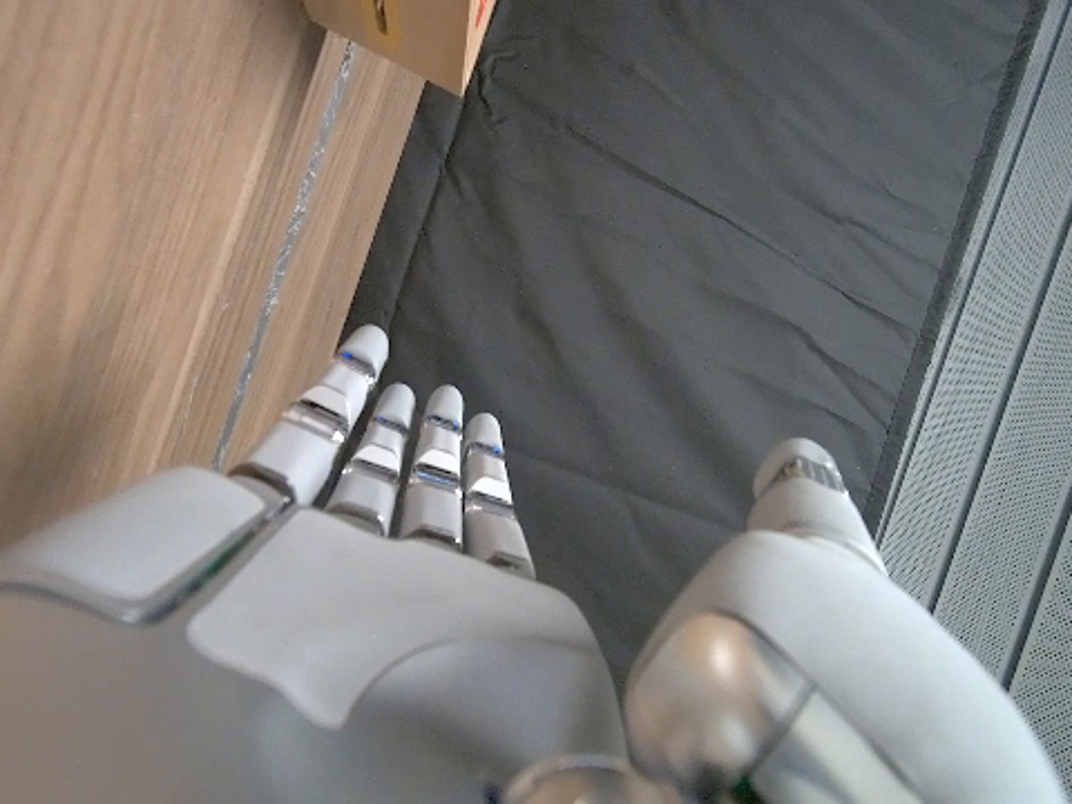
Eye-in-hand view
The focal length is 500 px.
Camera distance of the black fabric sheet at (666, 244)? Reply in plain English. 26.8 inches from the camera.
